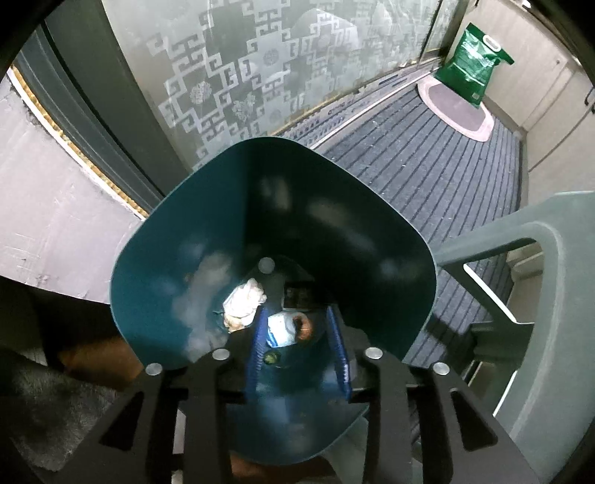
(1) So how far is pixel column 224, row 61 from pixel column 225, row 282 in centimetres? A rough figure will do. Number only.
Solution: 34
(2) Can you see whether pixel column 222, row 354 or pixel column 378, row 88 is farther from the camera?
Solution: pixel column 378, row 88
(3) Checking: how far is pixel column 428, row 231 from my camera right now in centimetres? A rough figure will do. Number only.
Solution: 48
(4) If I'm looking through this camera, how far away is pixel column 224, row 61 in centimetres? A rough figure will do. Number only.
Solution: 18
